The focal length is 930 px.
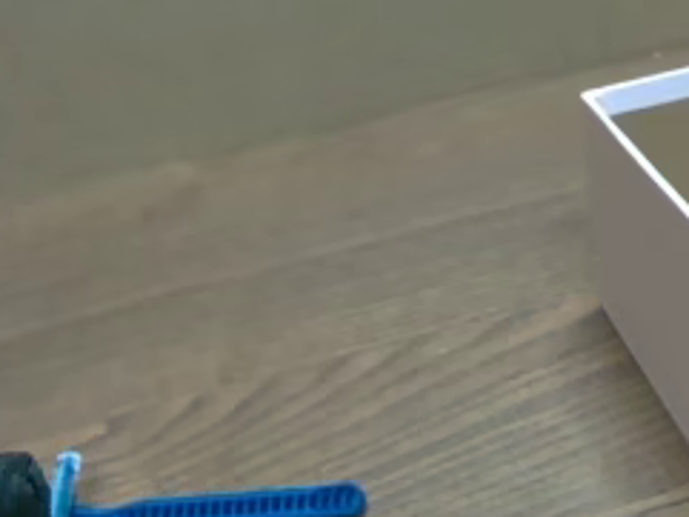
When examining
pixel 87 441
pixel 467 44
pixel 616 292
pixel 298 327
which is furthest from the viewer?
pixel 467 44

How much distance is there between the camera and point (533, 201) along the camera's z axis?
1.595ft

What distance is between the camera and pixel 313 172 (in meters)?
0.57

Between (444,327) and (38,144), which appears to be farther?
(38,144)

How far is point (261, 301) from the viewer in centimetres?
46.7

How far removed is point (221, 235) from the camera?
0.53 metres

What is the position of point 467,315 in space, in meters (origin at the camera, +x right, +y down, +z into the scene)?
(0.056, 0.025, 0.418)

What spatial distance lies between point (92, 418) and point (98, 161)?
9.79 inches

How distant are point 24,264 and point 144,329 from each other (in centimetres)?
12.2

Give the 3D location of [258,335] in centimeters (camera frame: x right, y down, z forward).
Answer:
(-3.7, 3.4, 44.5)

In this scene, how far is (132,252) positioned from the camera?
540mm

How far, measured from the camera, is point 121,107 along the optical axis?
60.9cm

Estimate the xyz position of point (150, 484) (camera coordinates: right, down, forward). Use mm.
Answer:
(-71, 84, 378)

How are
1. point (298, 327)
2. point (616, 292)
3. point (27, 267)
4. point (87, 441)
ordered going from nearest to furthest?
point (616, 292) < point (87, 441) < point (298, 327) < point (27, 267)

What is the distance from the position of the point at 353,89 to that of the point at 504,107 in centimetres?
10.1

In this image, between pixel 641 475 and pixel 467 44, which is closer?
pixel 641 475

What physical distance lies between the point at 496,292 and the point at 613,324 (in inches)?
2.40

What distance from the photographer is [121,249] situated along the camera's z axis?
542 millimetres

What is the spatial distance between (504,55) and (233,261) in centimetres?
23.9

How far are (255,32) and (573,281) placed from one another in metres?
0.28

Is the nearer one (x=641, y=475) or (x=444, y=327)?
(x=641, y=475)

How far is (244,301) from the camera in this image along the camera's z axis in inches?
18.54

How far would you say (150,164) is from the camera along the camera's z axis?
631 mm
